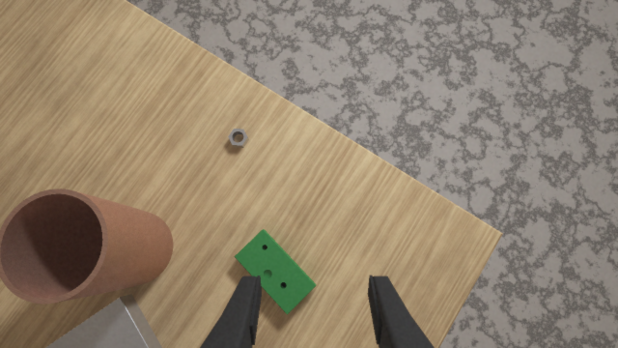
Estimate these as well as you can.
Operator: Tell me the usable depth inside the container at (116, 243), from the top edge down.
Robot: Roughly 11 centimetres.
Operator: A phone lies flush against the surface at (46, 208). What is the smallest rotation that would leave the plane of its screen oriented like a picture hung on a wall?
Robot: Roughly 0 deg.
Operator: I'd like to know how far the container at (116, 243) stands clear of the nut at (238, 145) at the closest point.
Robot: Roughly 9 centimetres.
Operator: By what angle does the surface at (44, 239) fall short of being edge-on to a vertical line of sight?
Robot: Roughly 1 deg.
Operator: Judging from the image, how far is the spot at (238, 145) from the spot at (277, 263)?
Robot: Roughly 11 centimetres.
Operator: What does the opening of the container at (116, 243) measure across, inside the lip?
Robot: Roughly 6 centimetres.
